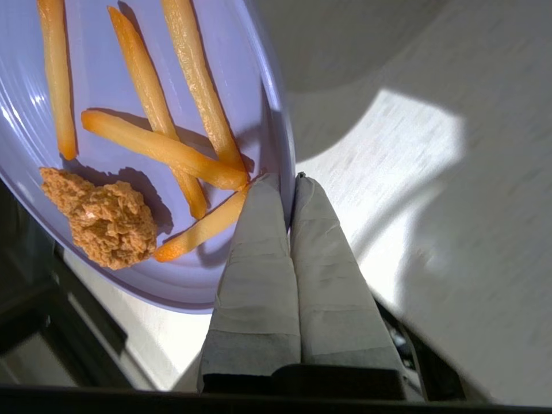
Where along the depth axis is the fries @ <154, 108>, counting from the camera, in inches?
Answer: Maybe 6.6 in.
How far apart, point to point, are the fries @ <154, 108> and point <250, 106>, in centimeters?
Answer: It's about 5.4 cm.
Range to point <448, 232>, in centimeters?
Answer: That's 22.9 cm.
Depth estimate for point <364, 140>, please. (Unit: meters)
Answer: Depth: 0.234 m.
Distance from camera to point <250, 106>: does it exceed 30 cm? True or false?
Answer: false
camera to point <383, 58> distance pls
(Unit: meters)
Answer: About 0.208 m from the camera.
